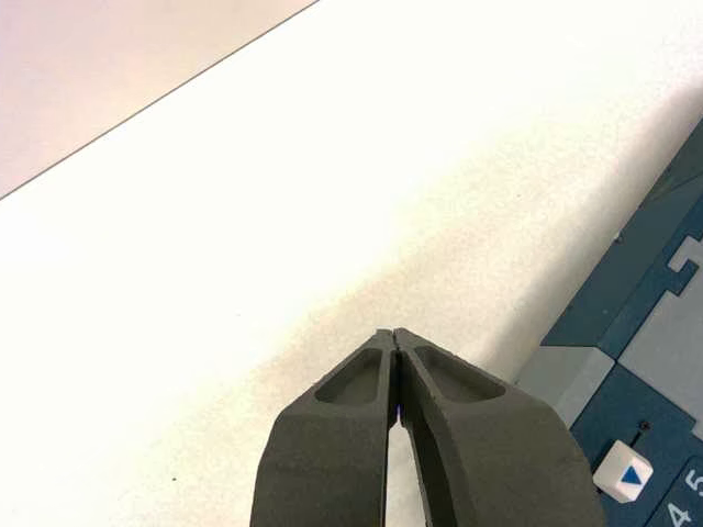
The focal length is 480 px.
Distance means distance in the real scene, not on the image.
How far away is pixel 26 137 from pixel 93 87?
0.06 m

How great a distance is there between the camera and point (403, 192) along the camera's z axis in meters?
0.30

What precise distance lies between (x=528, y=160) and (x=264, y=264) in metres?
0.18

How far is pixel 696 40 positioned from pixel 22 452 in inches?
19.88

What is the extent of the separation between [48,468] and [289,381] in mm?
157

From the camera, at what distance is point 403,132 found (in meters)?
0.31

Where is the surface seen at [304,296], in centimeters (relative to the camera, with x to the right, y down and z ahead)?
(-2.9, 2.1, 29.7)

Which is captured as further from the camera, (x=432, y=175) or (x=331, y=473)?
(x=432, y=175)

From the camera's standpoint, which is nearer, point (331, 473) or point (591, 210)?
point (331, 473)

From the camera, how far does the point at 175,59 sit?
1.042ft

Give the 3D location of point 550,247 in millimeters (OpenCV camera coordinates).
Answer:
(123, -10, 291)

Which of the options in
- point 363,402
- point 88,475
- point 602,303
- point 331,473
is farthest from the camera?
point 88,475

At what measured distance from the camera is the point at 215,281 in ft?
0.99

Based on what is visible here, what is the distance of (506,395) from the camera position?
0.09m

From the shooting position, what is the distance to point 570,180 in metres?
0.30

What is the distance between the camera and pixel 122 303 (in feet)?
1.00

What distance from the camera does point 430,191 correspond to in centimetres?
30.2

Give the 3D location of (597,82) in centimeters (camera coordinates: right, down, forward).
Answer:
(16.1, -11.8, 30.6)

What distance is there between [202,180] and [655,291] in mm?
263

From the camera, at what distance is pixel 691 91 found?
11.83 inches

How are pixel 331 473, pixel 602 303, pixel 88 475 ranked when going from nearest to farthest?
pixel 331 473 → pixel 602 303 → pixel 88 475

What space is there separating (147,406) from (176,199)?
0.13m
